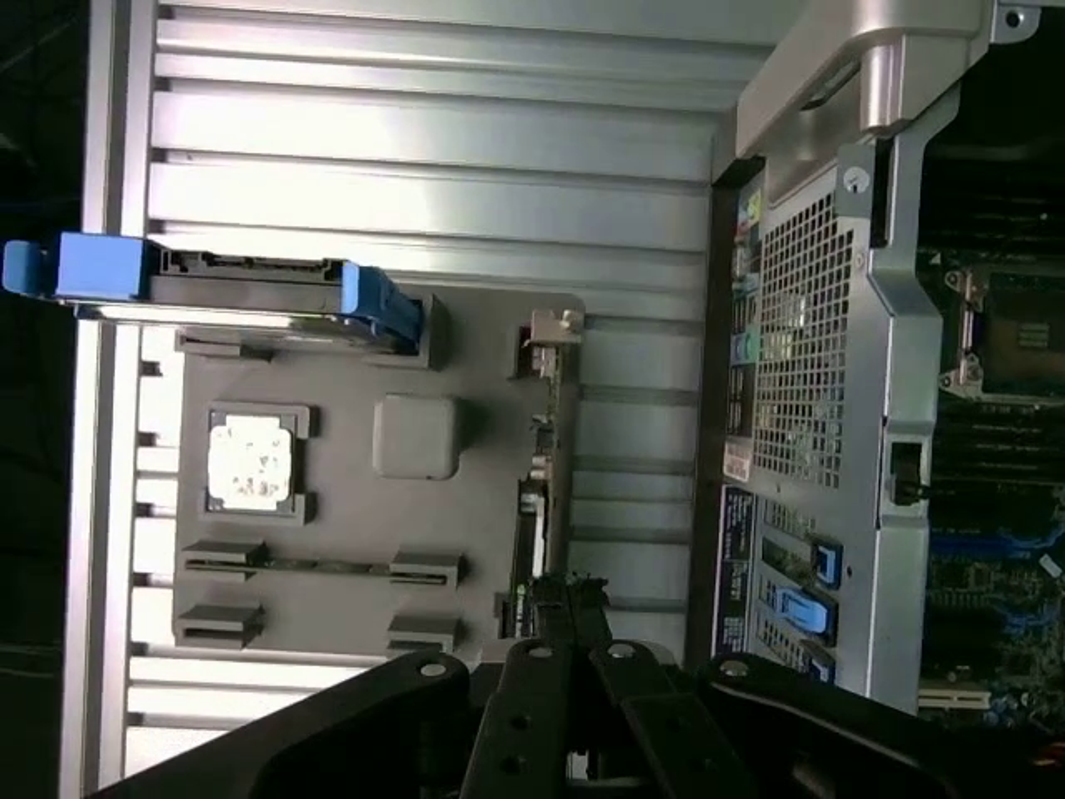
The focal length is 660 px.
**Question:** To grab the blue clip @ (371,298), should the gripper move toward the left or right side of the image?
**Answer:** Left.

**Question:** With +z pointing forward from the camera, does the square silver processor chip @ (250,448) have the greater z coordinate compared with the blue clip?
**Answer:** Yes.

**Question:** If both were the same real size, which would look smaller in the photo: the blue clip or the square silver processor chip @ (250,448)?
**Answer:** The square silver processor chip.

